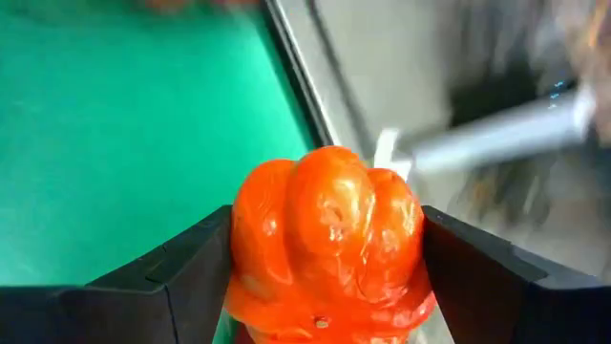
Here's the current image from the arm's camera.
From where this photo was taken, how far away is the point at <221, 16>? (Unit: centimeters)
38.8 cm

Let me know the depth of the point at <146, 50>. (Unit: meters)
0.319 m

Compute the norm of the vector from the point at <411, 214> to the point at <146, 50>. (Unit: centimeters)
33.0 cm

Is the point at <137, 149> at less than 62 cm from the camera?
Yes

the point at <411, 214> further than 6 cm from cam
Yes

